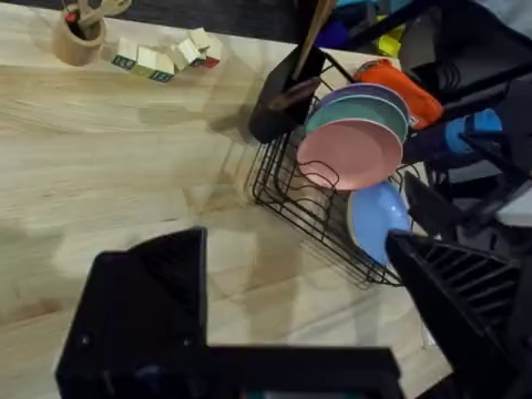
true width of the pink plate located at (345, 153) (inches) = 6.9
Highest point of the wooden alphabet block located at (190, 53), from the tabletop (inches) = 2.4
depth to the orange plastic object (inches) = 35.7
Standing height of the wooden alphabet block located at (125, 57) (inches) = 1.2
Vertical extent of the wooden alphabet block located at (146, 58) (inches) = 1.2
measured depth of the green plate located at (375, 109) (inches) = 27.8
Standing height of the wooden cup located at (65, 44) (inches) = 2.3
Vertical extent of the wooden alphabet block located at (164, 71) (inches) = 1.2
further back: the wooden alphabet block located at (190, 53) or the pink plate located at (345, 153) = pink plate
